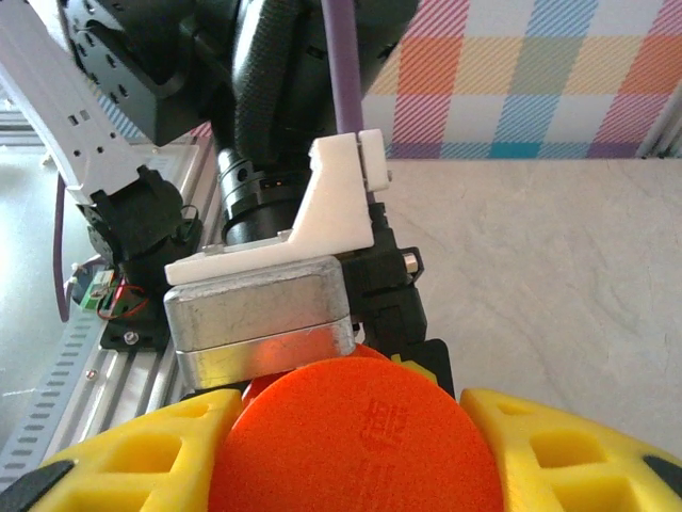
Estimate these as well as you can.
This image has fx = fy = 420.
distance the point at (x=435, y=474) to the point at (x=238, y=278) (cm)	6
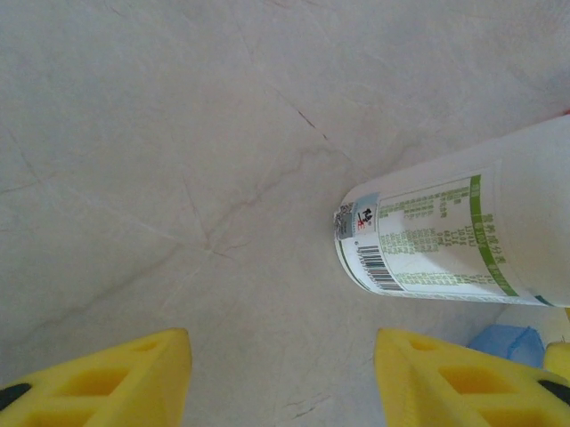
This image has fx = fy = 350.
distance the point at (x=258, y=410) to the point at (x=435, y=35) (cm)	22
